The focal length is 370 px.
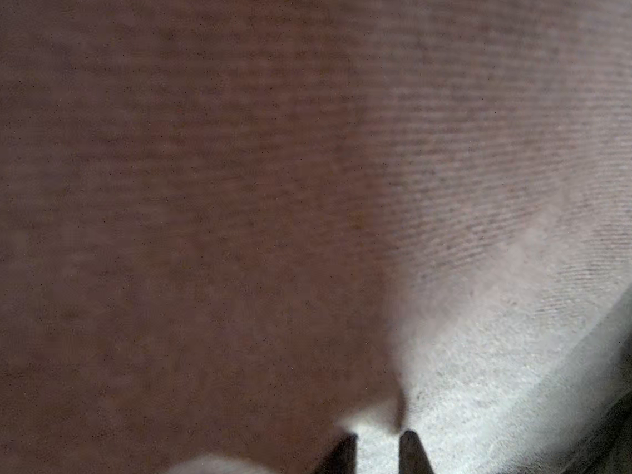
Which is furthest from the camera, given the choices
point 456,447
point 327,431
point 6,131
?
point 456,447

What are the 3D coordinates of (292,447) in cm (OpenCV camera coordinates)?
(-0.4, 4.2, 8.1)

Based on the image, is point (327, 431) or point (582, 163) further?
point (327, 431)

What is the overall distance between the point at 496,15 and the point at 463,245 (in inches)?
1.42

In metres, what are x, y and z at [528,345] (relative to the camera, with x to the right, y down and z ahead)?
(0.060, 0.029, 0.097)

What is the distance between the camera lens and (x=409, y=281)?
0.068 metres

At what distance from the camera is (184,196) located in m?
0.048

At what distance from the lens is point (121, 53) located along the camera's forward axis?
3.9cm

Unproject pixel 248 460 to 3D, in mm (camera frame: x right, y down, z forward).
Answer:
(-13, 42, 78)

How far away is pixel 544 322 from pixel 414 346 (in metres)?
0.044

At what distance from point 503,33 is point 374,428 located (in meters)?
0.082

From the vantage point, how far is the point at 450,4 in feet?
0.148

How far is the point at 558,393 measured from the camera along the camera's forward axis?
123 millimetres

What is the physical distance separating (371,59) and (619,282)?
100 mm

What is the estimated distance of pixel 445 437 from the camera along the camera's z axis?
4.19 inches

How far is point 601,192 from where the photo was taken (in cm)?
6.9

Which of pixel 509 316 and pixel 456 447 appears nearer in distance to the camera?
pixel 509 316

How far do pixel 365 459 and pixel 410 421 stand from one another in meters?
0.015

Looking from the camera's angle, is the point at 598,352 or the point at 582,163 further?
the point at 598,352

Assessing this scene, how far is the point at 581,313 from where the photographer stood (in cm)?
9.8

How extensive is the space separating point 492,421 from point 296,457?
0.227 ft

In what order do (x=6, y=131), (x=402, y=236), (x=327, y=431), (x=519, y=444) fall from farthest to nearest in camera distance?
(x=519, y=444) → (x=327, y=431) → (x=402, y=236) → (x=6, y=131)

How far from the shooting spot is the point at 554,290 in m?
0.086
